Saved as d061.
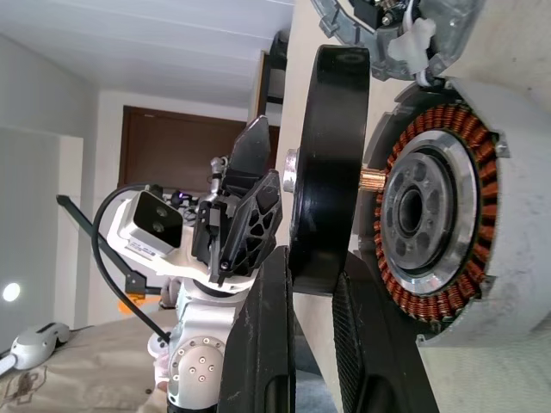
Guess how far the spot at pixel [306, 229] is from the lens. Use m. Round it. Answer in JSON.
{"result_m": 0.08}
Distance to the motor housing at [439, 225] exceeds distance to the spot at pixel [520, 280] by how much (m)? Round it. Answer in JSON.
{"result_m": 0.02}
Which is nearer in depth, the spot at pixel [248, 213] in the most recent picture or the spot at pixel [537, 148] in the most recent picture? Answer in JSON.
{"result": "spot at pixel [537, 148] in the most recent picture"}
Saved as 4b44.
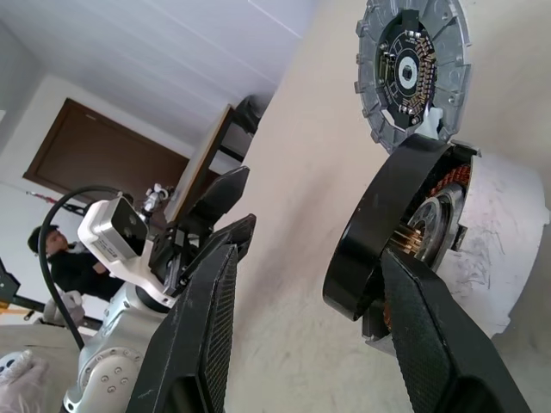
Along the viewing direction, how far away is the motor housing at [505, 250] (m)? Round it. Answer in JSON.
{"result_m": 0.10}
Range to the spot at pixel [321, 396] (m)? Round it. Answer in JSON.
{"result_m": 0.19}
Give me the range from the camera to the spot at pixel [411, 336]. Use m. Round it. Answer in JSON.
{"result_m": 0.08}
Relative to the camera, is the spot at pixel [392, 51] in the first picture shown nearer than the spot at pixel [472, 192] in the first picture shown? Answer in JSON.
{"result": false}
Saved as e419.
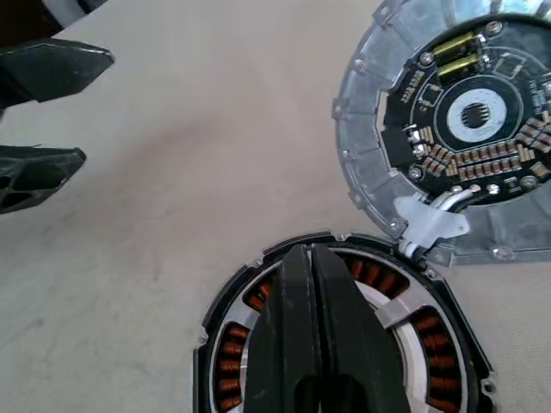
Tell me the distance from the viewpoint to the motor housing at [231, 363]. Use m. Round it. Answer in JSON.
{"result_m": 0.11}
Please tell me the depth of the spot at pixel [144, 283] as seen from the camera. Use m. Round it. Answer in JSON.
{"result_m": 0.16}
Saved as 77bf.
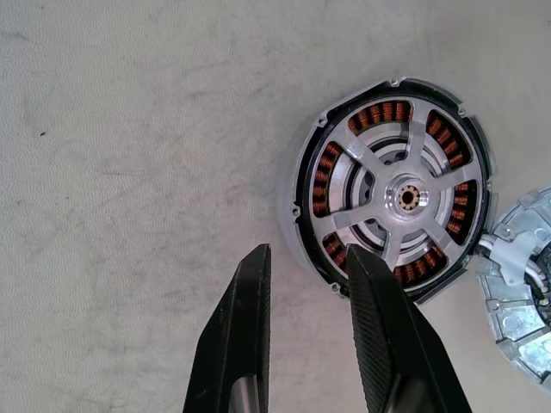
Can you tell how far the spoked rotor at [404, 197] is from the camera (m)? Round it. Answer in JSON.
{"result_m": 0.13}
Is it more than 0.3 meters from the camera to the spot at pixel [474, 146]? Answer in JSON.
{"result": false}
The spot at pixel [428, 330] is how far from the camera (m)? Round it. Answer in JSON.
{"result_m": 0.07}
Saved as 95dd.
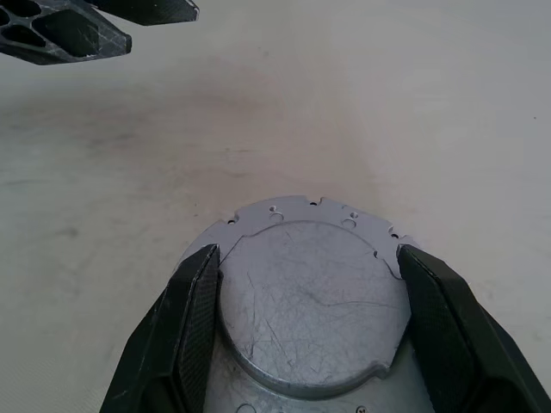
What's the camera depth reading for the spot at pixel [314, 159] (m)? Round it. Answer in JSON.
{"result_m": 0.16}
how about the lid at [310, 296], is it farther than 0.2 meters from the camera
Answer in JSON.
{"result": false}
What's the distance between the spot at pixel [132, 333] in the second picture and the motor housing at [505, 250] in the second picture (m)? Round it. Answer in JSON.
{"result_m": 0.27}
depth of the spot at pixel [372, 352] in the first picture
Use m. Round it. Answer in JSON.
{"result_m": 0.06}
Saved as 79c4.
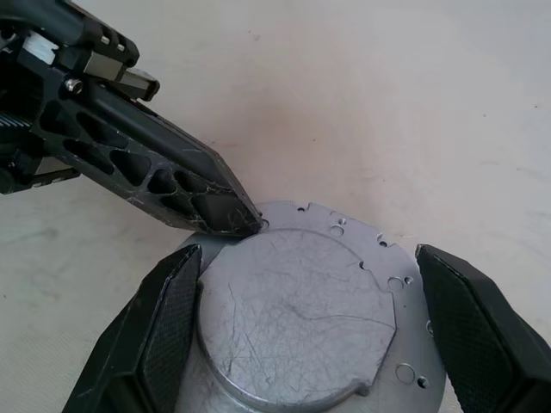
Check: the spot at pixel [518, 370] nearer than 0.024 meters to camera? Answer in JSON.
{"result": false}
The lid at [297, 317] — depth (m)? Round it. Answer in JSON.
{"result_m": 0.09}
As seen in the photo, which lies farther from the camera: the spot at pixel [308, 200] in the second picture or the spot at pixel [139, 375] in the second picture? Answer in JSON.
{"result": "spot at pixel [308, 200] in the second picture"}
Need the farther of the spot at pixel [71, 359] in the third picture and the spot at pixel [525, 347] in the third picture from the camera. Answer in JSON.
{"result": "spot at pixel [71, 359] in the third picture"}
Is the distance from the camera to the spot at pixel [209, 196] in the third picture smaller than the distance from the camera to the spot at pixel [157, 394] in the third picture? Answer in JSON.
{"result": false}
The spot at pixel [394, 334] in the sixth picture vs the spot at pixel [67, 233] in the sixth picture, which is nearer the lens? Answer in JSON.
{"result": "spot at pixel [394, 334] in the sixth picture"}
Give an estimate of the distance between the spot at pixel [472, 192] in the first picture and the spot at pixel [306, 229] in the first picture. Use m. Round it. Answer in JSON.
{"result_m": 0.05}
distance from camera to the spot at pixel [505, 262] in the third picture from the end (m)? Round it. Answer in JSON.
{"result_m": 0.13}
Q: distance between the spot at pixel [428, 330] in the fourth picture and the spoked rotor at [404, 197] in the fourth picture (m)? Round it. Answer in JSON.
{"result_m": 0.07}
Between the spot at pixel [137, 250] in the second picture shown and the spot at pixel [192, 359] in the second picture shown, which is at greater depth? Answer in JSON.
{"result": "spot at pixel [137, 250] in the second picture shown"}
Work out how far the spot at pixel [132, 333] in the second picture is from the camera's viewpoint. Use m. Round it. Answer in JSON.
{"result_m": 0.28}
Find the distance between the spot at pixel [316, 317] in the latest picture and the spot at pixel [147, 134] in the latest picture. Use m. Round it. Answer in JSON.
{"result_m": 0.07}
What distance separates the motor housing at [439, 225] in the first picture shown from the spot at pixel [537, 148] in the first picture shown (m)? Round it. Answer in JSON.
{"result_m": 0.03}
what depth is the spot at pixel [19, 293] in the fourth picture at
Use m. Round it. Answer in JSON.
{"result_m": 0.12}
